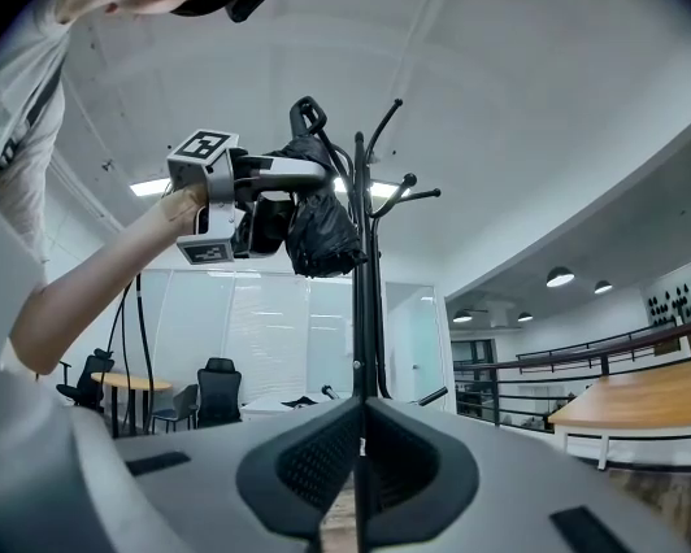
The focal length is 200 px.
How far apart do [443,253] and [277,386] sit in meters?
3.583

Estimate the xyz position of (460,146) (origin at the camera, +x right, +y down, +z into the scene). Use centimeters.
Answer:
(155.2, -187.4, 224.9)

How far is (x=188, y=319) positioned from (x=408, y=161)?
411.8cm

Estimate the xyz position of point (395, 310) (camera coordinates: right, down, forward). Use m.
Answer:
(0.926, 0.634, 3.510)

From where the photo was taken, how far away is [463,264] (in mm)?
2850

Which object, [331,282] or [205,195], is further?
[331,282]

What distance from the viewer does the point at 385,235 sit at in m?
3.555

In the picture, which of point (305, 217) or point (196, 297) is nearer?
point (305, 217)

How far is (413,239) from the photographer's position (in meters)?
3.586

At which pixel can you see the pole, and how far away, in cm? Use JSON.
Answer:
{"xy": [360, 294], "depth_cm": 33.9}

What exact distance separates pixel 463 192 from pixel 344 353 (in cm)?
319.7

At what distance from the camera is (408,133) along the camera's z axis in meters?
2.302

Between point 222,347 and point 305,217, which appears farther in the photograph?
point 222,347

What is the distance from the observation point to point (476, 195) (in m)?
2.616

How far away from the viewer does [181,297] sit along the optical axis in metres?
2.720

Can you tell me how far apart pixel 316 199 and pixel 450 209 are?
352.2 centimetres

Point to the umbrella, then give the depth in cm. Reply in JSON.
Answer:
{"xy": [322, 231], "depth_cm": 21.6}

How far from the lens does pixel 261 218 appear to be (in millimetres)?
252

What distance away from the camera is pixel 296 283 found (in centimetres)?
311.9
